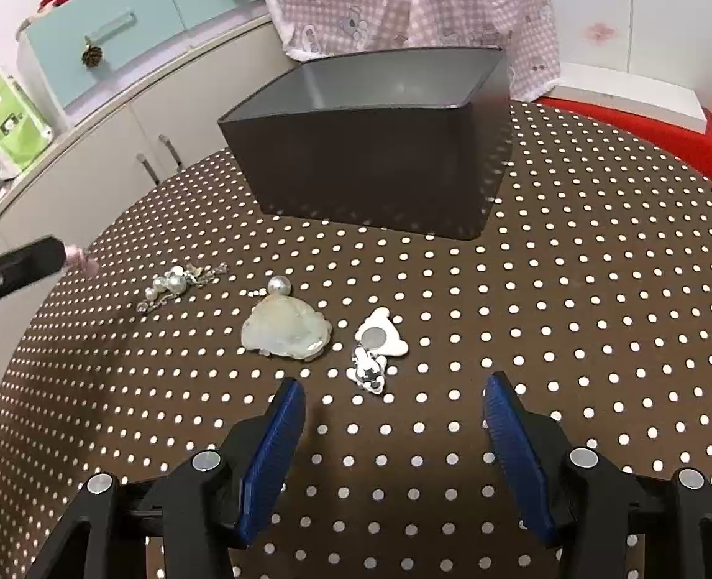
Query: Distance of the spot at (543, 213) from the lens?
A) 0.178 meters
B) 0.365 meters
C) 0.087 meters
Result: A
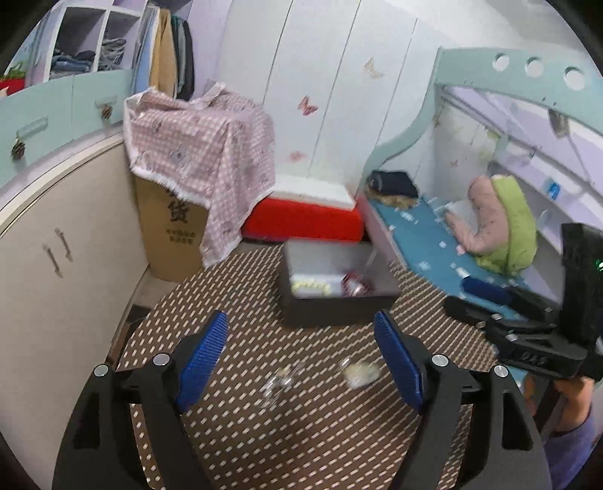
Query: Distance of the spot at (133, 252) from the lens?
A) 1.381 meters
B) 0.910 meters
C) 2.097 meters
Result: B
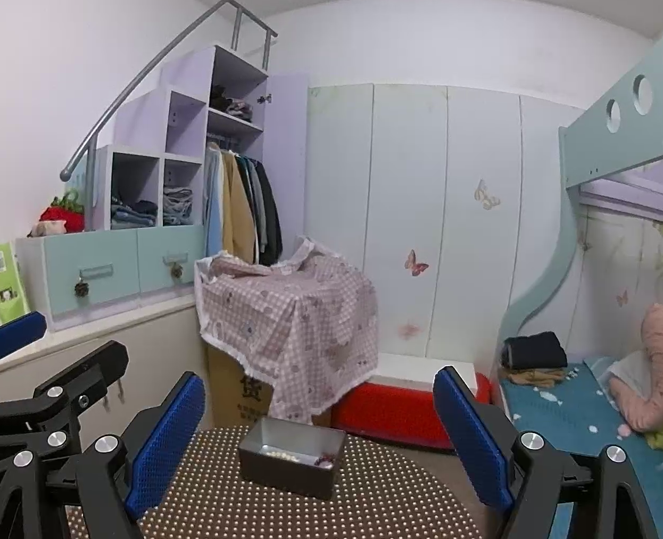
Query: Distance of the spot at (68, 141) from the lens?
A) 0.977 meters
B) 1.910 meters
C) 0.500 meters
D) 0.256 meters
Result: A
